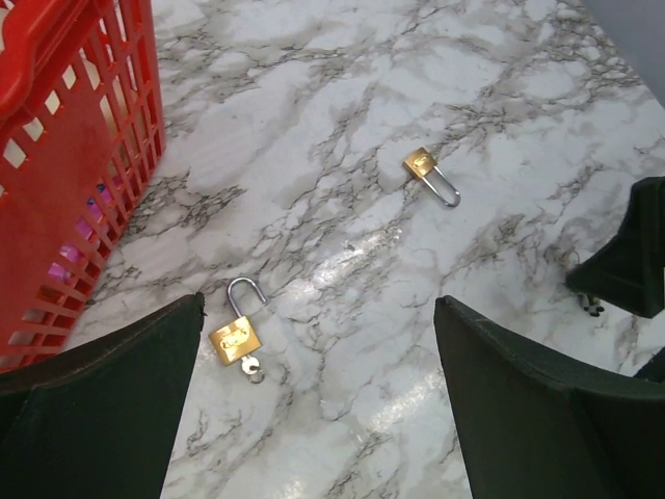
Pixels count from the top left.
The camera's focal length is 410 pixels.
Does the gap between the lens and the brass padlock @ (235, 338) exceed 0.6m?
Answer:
No
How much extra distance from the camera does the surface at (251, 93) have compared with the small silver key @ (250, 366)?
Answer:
Approximately 0.072m
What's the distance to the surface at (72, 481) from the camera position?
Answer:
Approximately 0.077m
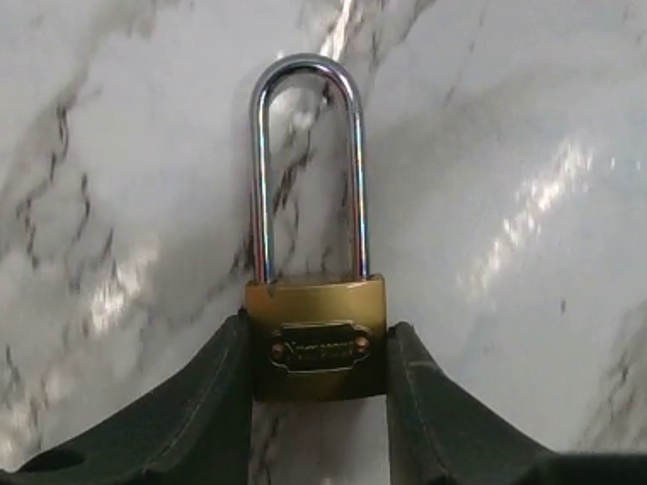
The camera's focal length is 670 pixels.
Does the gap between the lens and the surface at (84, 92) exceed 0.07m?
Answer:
Yes
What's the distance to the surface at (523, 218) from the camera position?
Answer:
Approximately 0.158m
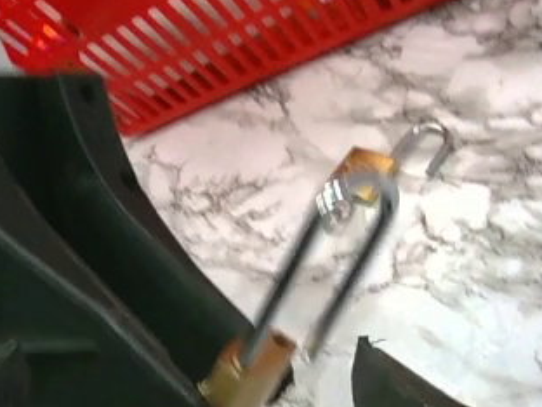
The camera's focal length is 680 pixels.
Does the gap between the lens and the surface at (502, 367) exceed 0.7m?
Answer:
No
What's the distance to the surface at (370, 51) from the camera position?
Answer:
Approximately 0.515m
